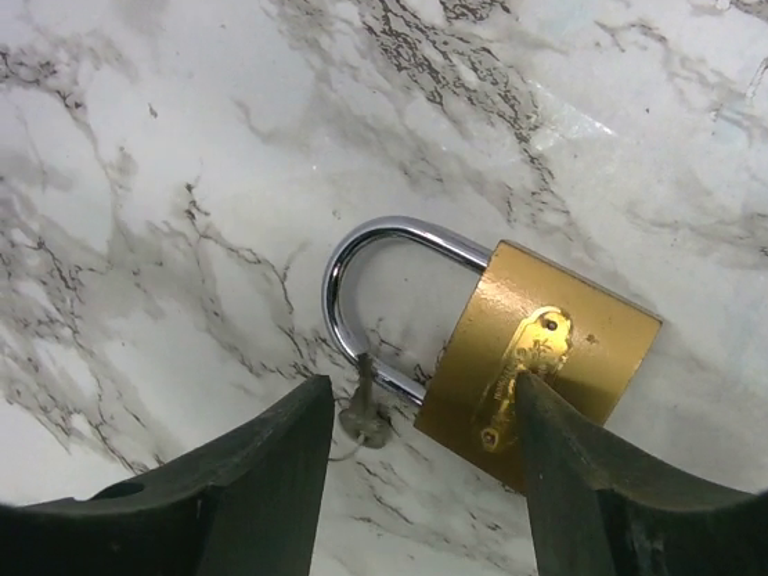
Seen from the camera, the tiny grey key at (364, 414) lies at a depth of 19 cm.
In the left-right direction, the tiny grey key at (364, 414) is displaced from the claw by 2 cm to the left.
